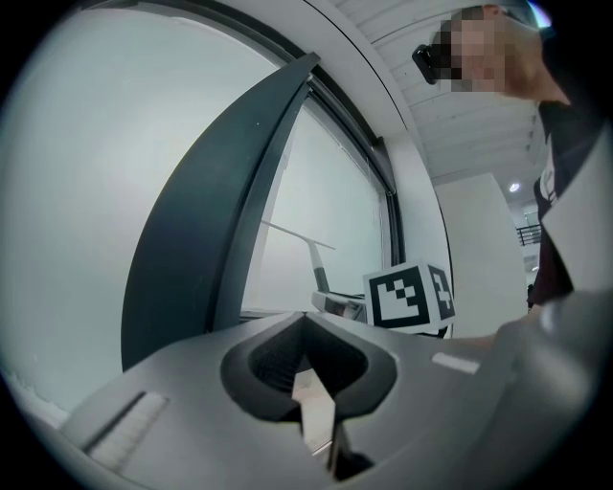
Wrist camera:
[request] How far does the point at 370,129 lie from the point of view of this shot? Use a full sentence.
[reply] The z-distance from the camera to the point at 370,129 is 105.4cm.
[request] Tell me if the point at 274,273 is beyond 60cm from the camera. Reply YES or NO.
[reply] NO
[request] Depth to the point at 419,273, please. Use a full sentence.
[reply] Measured from the camera, the point at 419,273 is 10.7cm away.
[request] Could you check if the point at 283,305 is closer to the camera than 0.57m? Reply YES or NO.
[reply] YES
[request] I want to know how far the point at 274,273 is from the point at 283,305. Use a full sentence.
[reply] The direct distance between the point at 274,273 and the point at 283,305 works out to 7.4cm.
